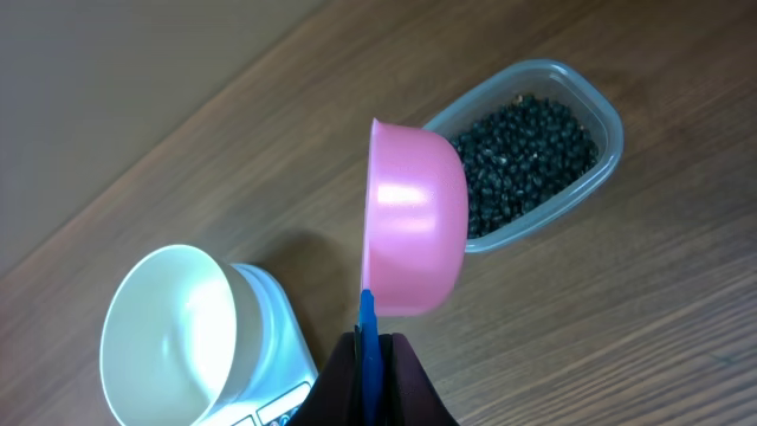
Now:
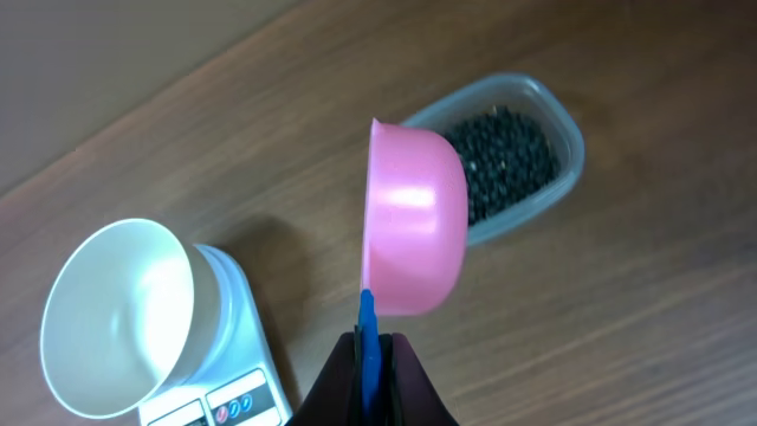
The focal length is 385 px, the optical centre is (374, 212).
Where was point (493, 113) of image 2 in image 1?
[520, 102]
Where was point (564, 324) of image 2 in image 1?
[618, 317]
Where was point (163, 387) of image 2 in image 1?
[216, 406]
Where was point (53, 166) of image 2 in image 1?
[98, 200]
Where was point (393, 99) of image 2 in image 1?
[414, 100]
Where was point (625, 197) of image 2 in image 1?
[672, 175]
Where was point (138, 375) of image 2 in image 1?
[192, 396]
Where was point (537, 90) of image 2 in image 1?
[564, 73]
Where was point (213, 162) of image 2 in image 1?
[243, 181]
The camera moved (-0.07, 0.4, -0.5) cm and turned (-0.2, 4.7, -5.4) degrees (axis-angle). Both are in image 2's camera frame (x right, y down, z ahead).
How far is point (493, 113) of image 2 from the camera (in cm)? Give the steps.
In image 1: (520, 102)
Lens distortion: small
Corrected for the turn = (520, 102) rotated by (0.2, -4.7, 5.4) degrees = (494, 116)
Parallax in y = 116 - 113 = 3 px, too small to triangulate
Depth by eye: about 34.2 cm
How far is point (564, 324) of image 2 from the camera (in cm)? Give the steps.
In image 1: (618, 317)
Lens distortion: small
Corrected for the turn = (618, 317) rotated by (0.2, -4.7, 5.4) degrees = (565, 331)
Parallax in y = 331 - 324 = 7 px, too small to triangulate
Depth by eye: about 32.1 cm
